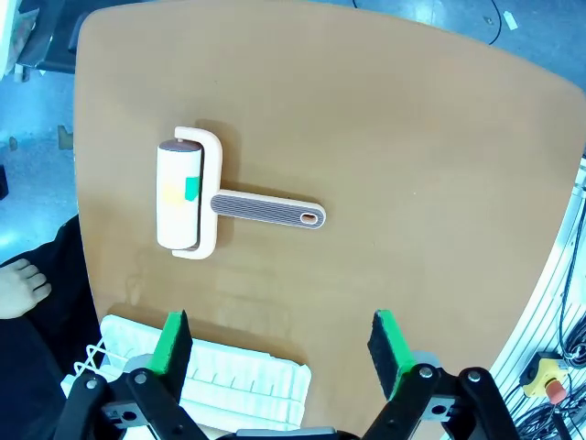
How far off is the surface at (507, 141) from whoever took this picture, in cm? Around 27.6 centimetres
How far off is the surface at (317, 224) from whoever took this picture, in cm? Around 33.4 centimetres
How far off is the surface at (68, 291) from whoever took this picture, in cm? Around 60.5 centimetres
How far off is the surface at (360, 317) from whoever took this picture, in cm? Around 38.0 centimetres
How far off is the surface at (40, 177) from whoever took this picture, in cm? Around 128.0 centimetres
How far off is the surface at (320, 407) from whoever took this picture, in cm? Around 46.1 centimetres
